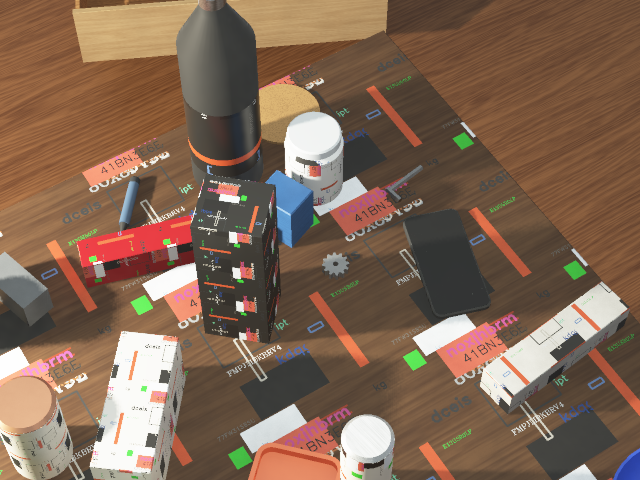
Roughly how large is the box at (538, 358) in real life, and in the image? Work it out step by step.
Actual size ≈ 18.6 cm
Edges: (490, 395), (618, 298)
Apparent size = √((618 - 490)² + (395 - 298)²) = 161 px
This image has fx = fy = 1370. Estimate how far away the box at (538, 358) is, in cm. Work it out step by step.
Distance = focal length × actual size / apparent size = 1370 × 18.6 / 161 = 158.3 cm
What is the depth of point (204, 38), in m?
1.47
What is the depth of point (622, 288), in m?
2.70
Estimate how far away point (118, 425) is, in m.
1.40
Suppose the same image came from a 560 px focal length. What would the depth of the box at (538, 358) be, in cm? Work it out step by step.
Distance = focal length × actual size / apparent size = 560 × 18.6 / 161 = 64.7 cm
